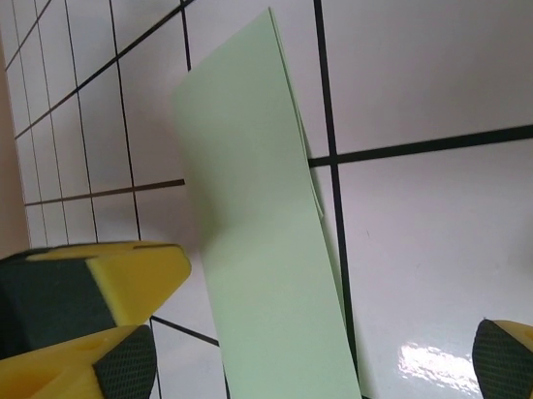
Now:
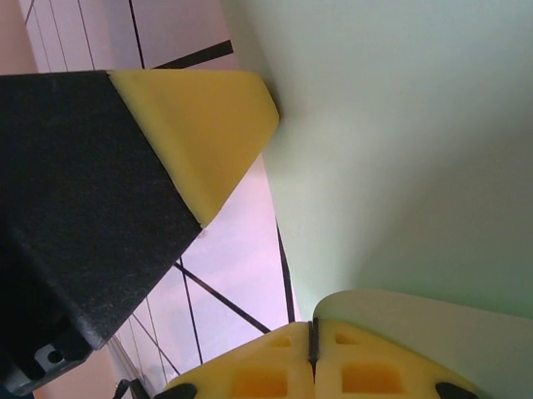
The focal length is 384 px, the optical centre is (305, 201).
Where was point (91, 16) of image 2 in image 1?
[93, 148]
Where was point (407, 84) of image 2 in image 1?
[257, 203]
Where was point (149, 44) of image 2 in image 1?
[139, 172]
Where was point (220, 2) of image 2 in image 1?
[184, 160]
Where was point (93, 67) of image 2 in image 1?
[88, 179]
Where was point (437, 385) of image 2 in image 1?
on the gripper
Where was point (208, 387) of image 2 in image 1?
on the gripper
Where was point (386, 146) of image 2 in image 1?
[252, 227]
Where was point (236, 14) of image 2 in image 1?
[192, 167]
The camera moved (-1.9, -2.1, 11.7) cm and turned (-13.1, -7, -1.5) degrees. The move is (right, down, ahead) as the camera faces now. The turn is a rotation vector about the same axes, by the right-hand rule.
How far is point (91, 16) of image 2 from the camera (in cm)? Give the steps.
Same point in image 1: (93, 148)
Lens distortion: small
With the camera's turn undone = (93, 148) rotated by (13.1, 7, 1.5) degrees = (143, 55)
Parallax in x = 143 - 91 = 52 px
Pixels from centre = 143 - 305 = -162 px
Depth = (focal length * move right - pixels from centre * move ahead) / parallax = (384 * (-1.9) - (-162) * 11.7) / 52 = (-729.6 - (-1895.4)) / 52 = 1165.8 / 52 = 22.4 cm
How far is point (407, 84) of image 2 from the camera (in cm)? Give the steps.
Same point in image 1: (257, 203)
Lens distortion: small
With the camera's turn undone = (257, 203) rotated by (13.1, 7, 1.5) degrees = (305, 113)
Parallax in x = 305 - 407 = -102 px
Pixels from centre = 305 - 305 = 0 px
Depth = (focal length * move right - pixels from centre * move ahead) / parallax = (384 * (-1.9) - 0 * 11.7) / (-102) = (-729.6 - 0) / (-102) = -729.6 / (-102) = 7.2 cm
